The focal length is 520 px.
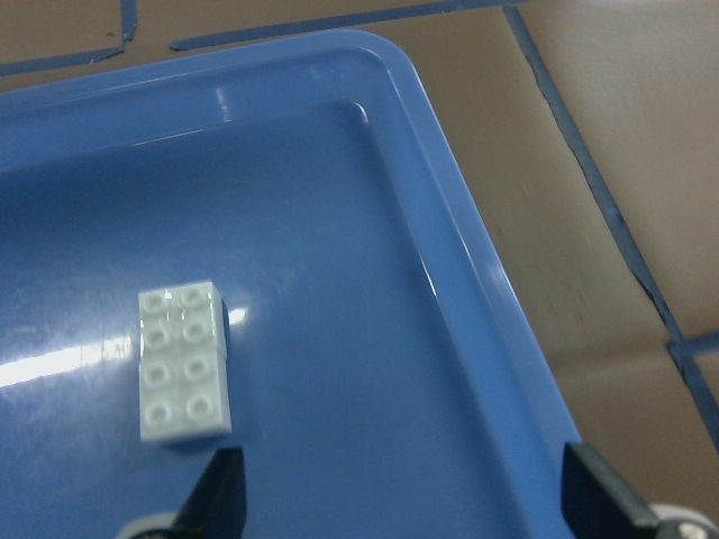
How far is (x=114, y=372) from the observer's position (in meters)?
0.23

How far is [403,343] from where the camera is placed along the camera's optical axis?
0.791ft

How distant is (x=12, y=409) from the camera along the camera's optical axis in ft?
0.73

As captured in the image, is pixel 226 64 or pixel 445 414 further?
pixel 226 64

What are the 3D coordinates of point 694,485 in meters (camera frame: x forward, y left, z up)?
(0.221, -0.141, -0.094)

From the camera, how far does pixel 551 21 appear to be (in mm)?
335

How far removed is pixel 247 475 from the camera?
216 millimetres

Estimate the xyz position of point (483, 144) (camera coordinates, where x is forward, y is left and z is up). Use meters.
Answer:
(0.292, -0.066, 0.069)

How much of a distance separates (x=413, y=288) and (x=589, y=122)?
0.491 ft

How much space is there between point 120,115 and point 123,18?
0.10 meters

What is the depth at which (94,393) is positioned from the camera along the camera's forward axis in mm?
228

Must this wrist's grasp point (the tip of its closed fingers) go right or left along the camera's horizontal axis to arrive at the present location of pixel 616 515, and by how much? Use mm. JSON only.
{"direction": "right", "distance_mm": 44}

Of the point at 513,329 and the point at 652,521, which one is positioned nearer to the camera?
the point at 652,521

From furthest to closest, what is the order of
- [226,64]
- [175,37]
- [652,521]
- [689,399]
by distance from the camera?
1. [175,37]
2. [226,64]
3. [689,399]
4. [652,521]

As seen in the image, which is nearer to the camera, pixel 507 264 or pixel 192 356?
pixel 192 356

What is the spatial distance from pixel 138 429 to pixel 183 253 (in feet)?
0.28

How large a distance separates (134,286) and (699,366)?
27.0 cm

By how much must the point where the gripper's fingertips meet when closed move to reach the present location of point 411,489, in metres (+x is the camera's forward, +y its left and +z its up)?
(0.056, -0.008, -0.033)

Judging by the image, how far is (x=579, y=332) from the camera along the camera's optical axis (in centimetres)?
24.7

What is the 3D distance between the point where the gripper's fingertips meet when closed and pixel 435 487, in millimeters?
67

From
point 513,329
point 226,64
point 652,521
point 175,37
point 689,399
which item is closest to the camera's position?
point 652,521

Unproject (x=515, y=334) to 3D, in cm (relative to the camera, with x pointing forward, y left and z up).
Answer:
(21.0, -6.0, -2.8)

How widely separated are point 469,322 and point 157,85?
0.641ft

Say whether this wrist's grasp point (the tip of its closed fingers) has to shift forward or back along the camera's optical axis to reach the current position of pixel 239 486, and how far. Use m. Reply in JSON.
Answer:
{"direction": "back", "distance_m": 0.020}

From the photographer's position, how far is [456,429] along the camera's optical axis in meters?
0.23

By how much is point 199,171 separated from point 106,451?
0.471ft

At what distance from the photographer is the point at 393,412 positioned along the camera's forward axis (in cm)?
22.8
